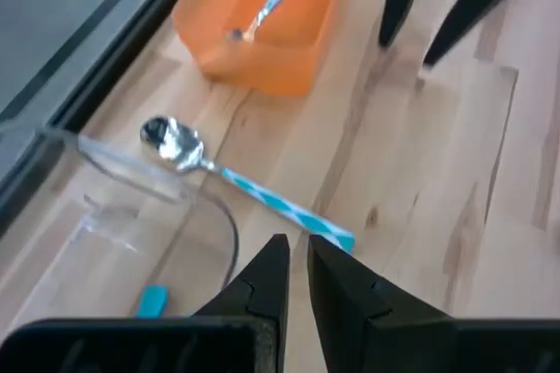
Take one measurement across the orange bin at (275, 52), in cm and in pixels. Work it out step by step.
Real size: about 12.0 cm
Edge pixels: (187, 48), (324, 48)
Apparent size = 324 - 187 = 137 px
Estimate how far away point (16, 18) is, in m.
1.59
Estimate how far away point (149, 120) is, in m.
0.29
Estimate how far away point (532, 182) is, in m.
0.28
